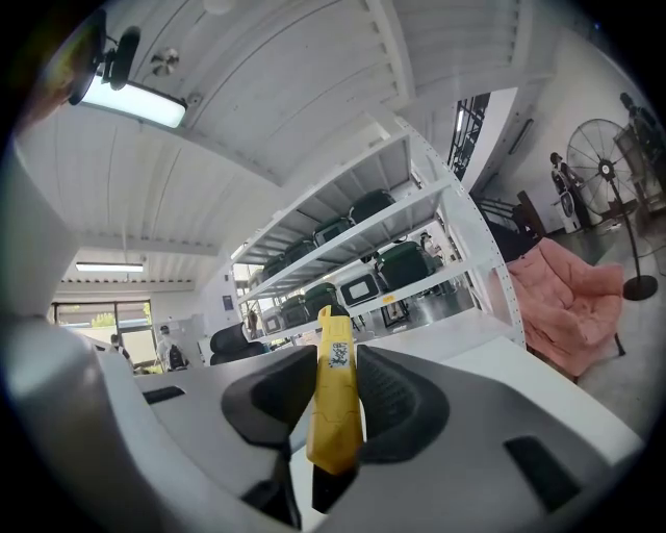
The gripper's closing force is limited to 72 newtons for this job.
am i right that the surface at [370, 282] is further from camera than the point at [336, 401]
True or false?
true
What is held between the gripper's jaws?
A yellow object with a printed code on it
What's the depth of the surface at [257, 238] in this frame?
1344 millimeters
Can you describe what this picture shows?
A gripper's dark jaws hold an object over a white surface in a bright room with metal shelving, an armchair and a standing fan.
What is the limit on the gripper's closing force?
The closing force is limited to 72 newtons.
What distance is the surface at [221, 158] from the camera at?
1200 millimeters
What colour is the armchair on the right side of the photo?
The armchair is pink.
